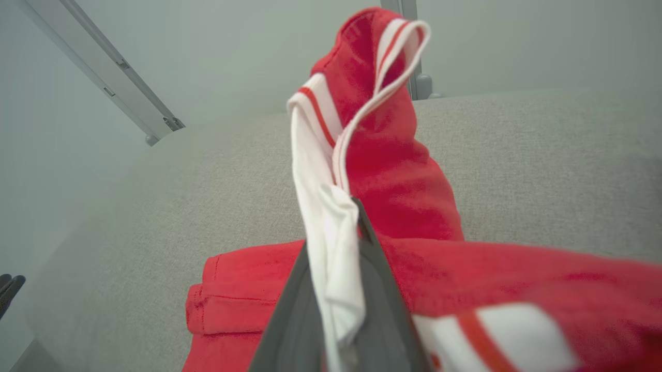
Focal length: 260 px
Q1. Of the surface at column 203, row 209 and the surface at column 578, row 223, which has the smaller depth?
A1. The surface at column 578, row 223

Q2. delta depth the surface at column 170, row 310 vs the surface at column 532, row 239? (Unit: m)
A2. 0.076 m

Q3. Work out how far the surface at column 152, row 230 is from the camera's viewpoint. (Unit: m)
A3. 0.373 m

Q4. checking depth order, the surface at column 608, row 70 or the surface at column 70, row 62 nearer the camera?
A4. The surface at column 608, row 70

